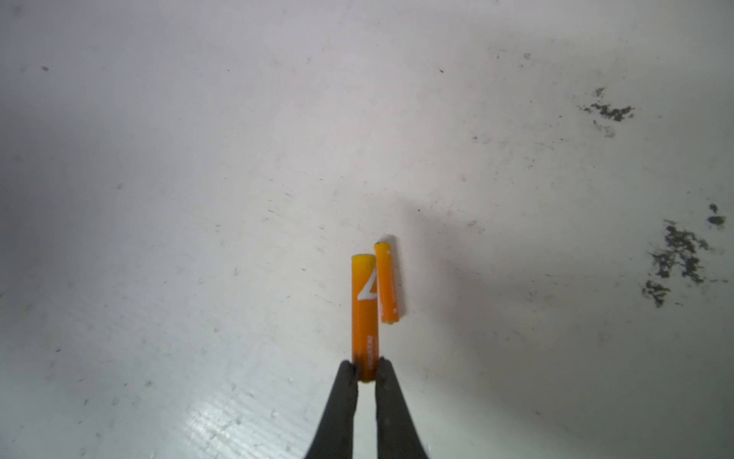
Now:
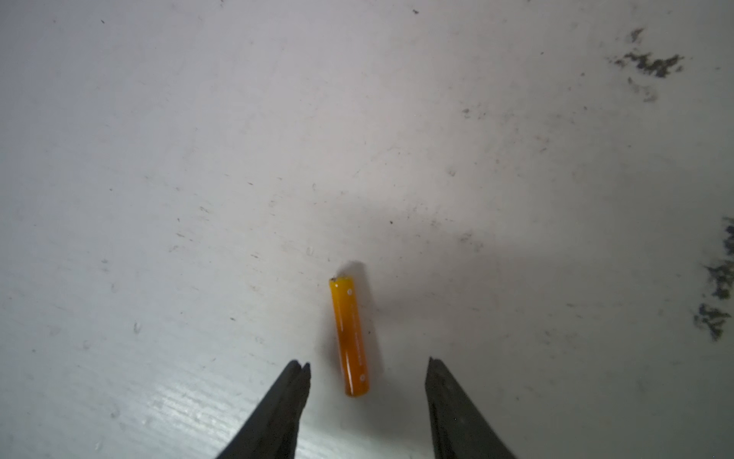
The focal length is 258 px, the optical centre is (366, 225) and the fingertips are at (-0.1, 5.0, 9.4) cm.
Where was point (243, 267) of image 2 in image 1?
[313, 235]
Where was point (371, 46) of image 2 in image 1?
[409, 92]
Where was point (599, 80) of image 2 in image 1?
[572, 121]
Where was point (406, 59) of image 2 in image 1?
[433, 101]
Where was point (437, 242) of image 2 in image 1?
[451, 225]
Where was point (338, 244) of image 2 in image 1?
[380, 223]
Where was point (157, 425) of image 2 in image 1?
[246, 339]
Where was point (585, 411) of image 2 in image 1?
[557, 352]
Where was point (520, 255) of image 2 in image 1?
[511, 238]
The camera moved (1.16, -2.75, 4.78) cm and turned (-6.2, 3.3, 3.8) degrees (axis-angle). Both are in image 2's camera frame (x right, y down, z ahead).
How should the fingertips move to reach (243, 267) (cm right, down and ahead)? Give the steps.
In image 1: (313, 235)
Lens distortion: small
Without the rotation = (313, 235) rotated by (6.2, -3.3, -3.8) degrees = (297, 211)
Parallax in y = 211 - 267 = -56 px
Pixels from centre = 211 - 225 = -14 px
Depth = (focal length * move down - pixels from centre * move ahead) / parallax = (258 * (-2.75) - (-14) * 4.78) / (-56) = (-709.5 - (-66.92)) / (-56) = -642.58 / (-56) = 11.5 cm
Right of the camera = (x - centre x) * depth / focal length = (243 - 366) * 11.5 / 258 = -5.5 cm
Down from the camera = (y - centre y) * depth / focal length = (267 - 225) * 11.5 / 258 = 1.9 cm
From the fingertips = (right, down, depth) - fingertips = (-5.5, 1.9, 11.5) - (-0.1, 5.0, 9.4) = (-5.4, -3.1, 2.1) cm
Between the fingers? no
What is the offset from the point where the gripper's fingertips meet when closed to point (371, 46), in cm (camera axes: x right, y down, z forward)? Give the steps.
In image 1: (409, 92)
Lens distortion: small
Without the rotation = (409, 92) rotated by (6.2, -3.3, -3.8) degrees = (386, 53)
Parallax in x = 386 - 371 = 15 px
Pixels from centre = 386 - 366 = 20 px
Depth = (focal length * move right - pixels from centre * move ahead) / parallax = (258 * 1.16 - 20 * 4.78) / 15 = (299.28 - 95.6) / 15 = 203.68 / 15 = 13.6 cm
Right of the camera ~ 0.3 cm
Down from the camera ~ -8.9 cm
From the fingertips = (right, down, depth) - fingertips = (0.3, -8.9, 13.6) - (-0.1, 5.0, 9.4) = (0.4, -13.9, 4.2) cm
Between the fingers? no
